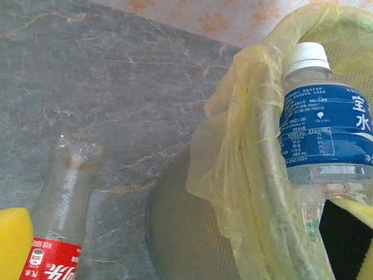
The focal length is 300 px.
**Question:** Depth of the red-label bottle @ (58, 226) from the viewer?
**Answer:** 29.8 cm

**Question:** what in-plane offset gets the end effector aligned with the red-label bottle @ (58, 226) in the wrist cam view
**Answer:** left 11.8 cm; down 16.8 cm

